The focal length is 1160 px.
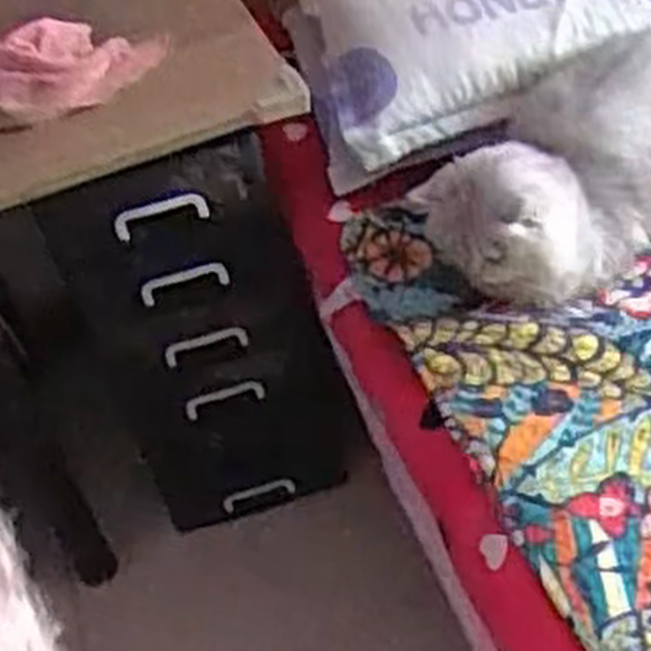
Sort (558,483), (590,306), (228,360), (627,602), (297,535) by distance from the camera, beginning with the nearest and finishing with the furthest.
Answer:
(627,602) → (558,483) → (590,306) → (228,360) → (297,535)

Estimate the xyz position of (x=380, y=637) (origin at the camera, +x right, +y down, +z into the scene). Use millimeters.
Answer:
(72, 405, 1504)

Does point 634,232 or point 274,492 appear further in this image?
point 274,492

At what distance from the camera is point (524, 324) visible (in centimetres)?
110.5

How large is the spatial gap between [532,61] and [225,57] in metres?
0.382

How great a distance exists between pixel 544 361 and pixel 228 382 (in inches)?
19.41

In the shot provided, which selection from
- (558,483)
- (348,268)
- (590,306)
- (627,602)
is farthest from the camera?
(348,268)

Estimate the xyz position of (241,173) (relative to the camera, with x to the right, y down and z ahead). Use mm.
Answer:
(-92, -169, 1298)

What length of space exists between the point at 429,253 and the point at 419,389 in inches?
7.06

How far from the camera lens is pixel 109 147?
3.239 ft

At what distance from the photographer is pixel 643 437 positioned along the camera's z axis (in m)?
1.006

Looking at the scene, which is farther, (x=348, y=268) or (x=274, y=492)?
(x=274, y=492)

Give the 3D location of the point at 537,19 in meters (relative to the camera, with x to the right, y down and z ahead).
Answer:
(0.229, -0.331, 1.236)

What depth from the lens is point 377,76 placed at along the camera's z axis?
1.207 meters

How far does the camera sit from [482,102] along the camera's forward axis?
1213 millimetres

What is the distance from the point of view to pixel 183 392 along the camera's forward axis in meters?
1.470

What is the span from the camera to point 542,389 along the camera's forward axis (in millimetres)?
1066

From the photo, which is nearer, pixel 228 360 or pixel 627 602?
pixel 627 602

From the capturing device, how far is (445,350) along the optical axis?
3.601ft

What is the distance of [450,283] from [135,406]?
1.673 ft

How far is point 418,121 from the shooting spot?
4.000 ft

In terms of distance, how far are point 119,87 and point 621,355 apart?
0.509 meters

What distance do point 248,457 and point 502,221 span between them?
2.108 feet
